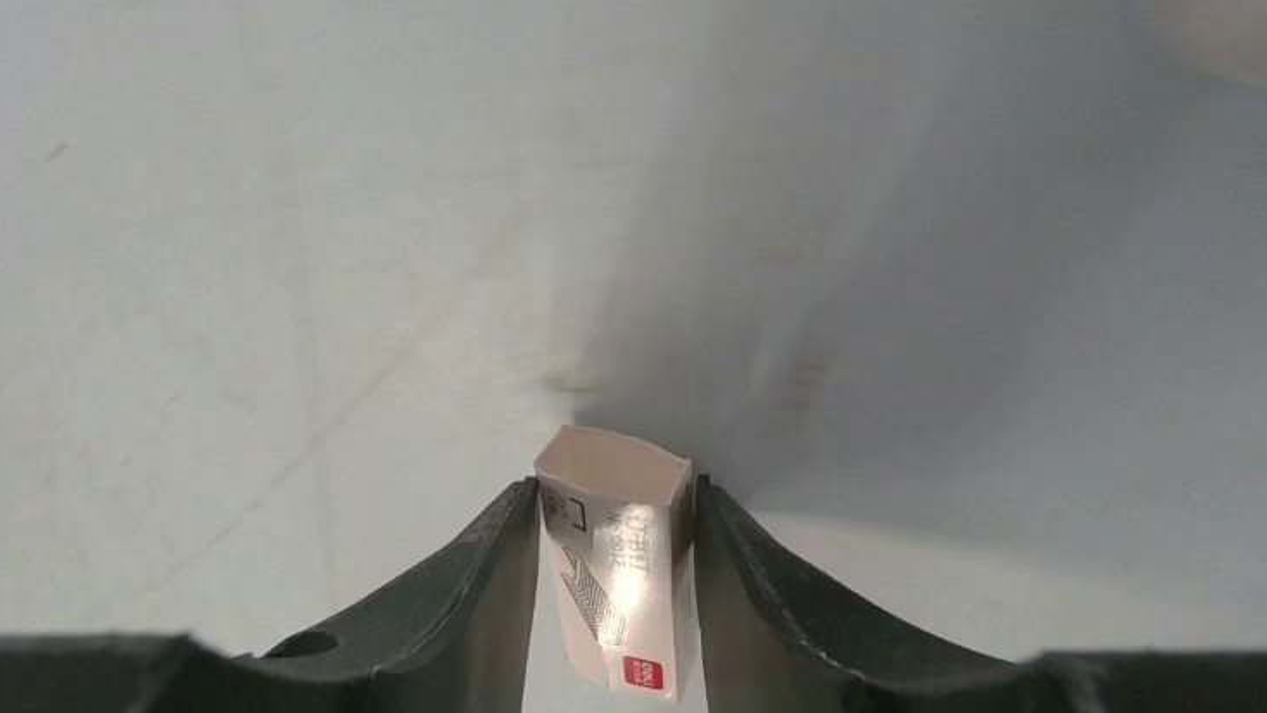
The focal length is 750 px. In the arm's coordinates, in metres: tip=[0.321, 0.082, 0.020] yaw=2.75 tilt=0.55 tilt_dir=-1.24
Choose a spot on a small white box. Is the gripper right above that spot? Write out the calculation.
Small white box: pixel (613, 480)
Going straight down, the gripper lands at: (614, 495)
Gap right in the image ≈ 0.004 m
Gap up in the image ≈ 0.009 m
Image right, in the arm's axes = (cos(yaw), sin(yaw)) = (cos(2.75), sin(2.75)) = (-0.924, 0.382)
Image up, in the arm's axes = (-sin(yaw), cos(yaw)) = (-0.382, -0.924)
Move = gap right · image right + gap up · image up = 0.004 · (-0.924, 0.382) + 0.009 · (-0.382, -0.924) = (-0.007, -0.007) m
New position = tip + move = (0.321, 0.082) + (-0.007, -0.007) = (0.314, 0.075) m
Distance to move = √((-0.007)² + (-0.007)²) = 0.010 m
Lined up (within 0.02 m)? 0.010 < 0.02, so yes
